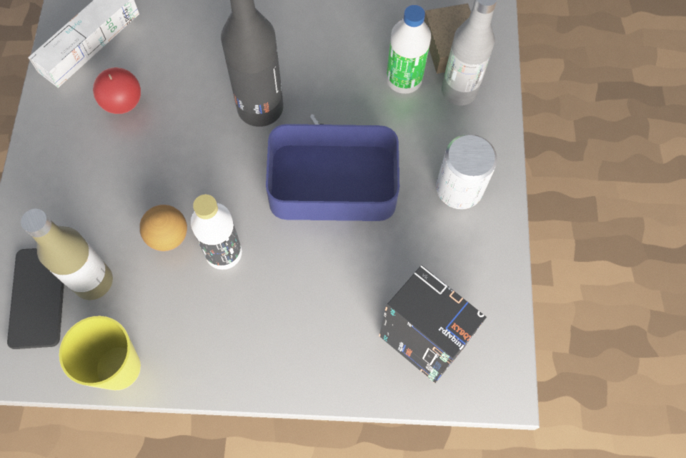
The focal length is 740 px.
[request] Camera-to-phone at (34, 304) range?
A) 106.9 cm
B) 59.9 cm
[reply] A) 106.9 cm
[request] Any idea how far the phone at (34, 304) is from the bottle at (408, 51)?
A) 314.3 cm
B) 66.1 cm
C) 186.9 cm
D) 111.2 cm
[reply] B) 66.1 cm
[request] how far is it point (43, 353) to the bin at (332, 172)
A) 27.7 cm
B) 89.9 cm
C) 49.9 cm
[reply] C) 49.9 cm
